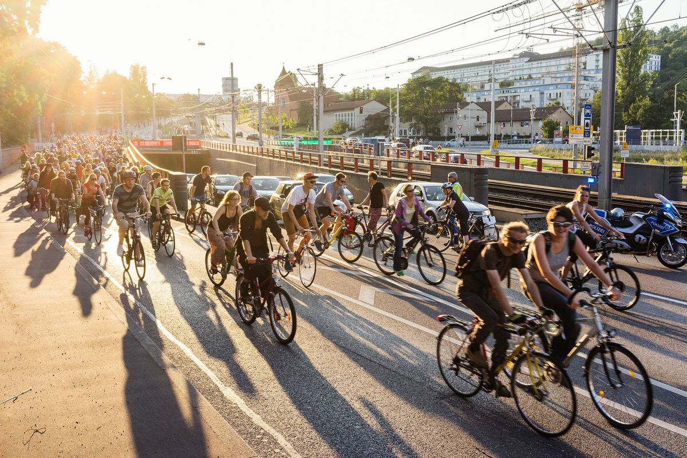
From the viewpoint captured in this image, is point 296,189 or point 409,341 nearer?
point 409,341

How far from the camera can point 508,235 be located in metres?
5.50

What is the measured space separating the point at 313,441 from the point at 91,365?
2988mm

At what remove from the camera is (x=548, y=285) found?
19.7 feet

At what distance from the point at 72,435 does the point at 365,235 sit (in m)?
9.08

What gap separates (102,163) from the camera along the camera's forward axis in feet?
101

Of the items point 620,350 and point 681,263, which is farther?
point 681,263

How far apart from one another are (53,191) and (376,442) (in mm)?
15635

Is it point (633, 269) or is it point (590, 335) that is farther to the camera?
point (633, 269)

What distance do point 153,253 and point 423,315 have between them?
26.2 ft

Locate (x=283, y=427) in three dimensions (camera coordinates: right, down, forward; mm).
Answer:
(-517, 1718, 5566)

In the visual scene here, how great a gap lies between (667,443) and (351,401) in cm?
271

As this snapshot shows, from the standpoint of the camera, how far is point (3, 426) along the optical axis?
5.37m

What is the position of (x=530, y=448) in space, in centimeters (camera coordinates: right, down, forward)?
(149, 175, 514)

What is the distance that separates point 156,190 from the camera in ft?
47.4

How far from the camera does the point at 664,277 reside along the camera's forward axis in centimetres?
1184

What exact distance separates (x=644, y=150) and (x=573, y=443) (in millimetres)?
66958

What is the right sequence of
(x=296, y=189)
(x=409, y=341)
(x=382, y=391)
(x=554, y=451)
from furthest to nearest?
1. (x=296, y=189)
2. (x=409, y=341)
3. (x=382, y=391)
4. (x=554, y=451)

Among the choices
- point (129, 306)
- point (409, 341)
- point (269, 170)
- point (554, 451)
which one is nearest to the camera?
point (554, 451)

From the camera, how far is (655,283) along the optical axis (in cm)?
1128

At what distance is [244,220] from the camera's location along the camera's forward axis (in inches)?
318

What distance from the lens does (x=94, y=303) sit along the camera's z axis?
983 centimetres

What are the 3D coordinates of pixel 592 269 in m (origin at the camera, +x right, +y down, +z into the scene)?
(2.41, 0.39, 6.24)
